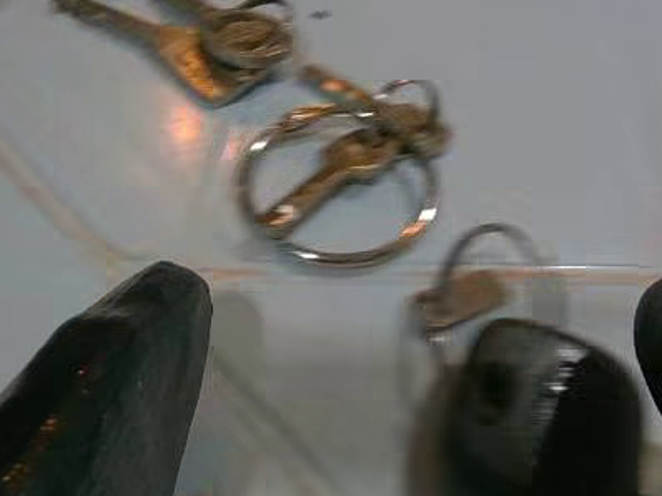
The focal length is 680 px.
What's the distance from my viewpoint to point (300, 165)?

140 mm.

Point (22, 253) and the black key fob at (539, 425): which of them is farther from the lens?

Point (22, 253).

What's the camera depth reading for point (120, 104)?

149 mm.

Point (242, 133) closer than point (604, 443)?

Nope.

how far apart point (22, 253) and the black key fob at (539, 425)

93 mm.

